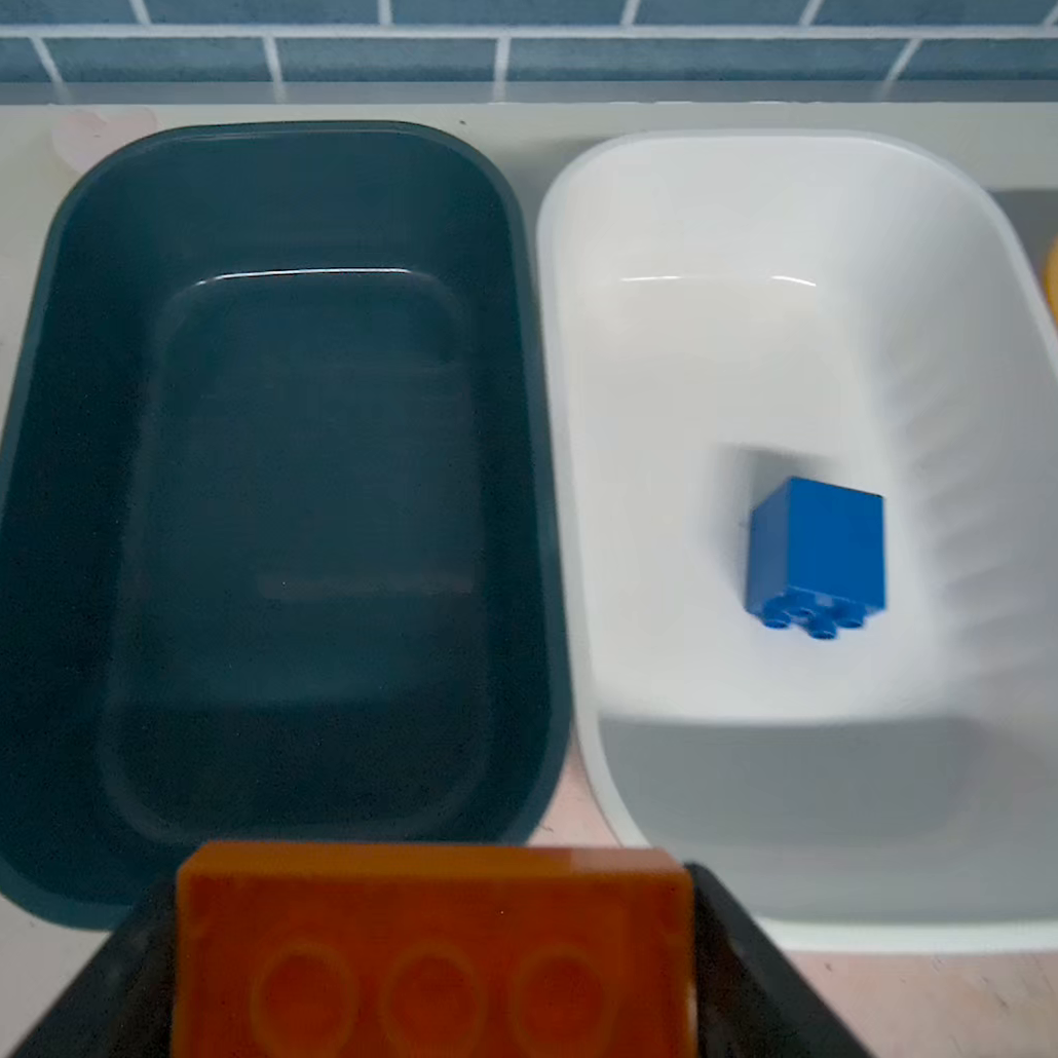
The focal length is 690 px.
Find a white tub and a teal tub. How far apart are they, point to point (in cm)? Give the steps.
White tub: at (962, 424), depth ≈ 24.5 cm
Teal tub: at (0, 573), depth ≈ 19.8 cm
Gap in the image plane ≈ 31.5 cm
Depth gap = 24.5 − 19.8 = 4.7 cm
Straight-line distance = √(gap in the image plane² + depth gap²) = √(31.5² + 4.7²) = 31.8 cm
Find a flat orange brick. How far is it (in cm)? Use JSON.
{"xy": [435, 979], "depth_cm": 6.8}
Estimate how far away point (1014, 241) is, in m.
0.232
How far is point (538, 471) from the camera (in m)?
0.203
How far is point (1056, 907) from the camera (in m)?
0.169
